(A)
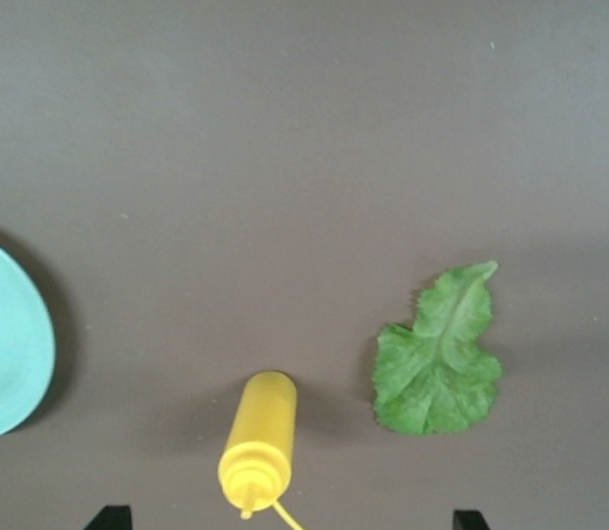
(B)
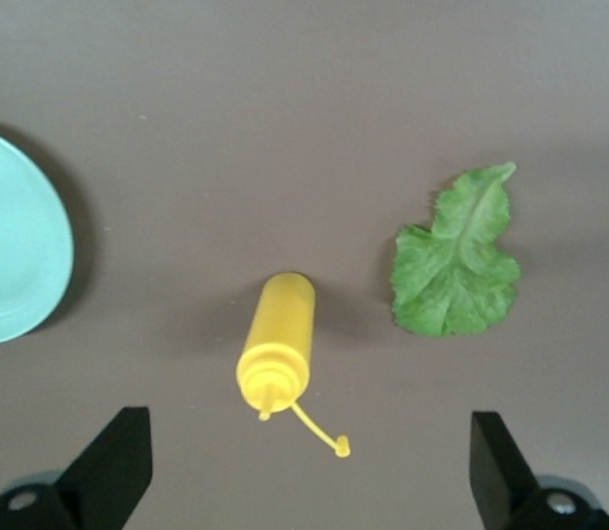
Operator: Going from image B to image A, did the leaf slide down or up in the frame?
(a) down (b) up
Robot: (a) down
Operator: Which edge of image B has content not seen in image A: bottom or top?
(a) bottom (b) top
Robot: (a) bottom
